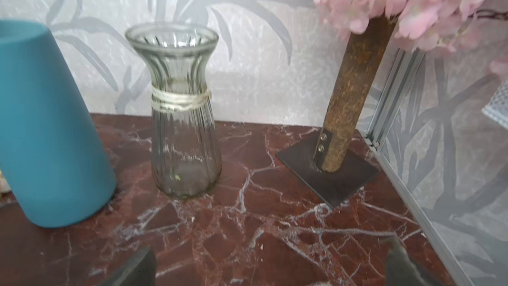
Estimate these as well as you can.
**Question:** Moving forward 6 cm along where it's aimed, does the hand stay short of the blue cylinder vase at (6,61)? Write 1 for yes and 0 for no.
**Answer:** 1

**Question:** Gripper needs to go left or right to reach the blue cylinder vase at (6,61)?
**Answer:** left

**Question:** up or down, end-effector frame, gripper line to the blue cylinder vase at (6,61), how far
[cm]
**Answer:** up: 4.6 cm

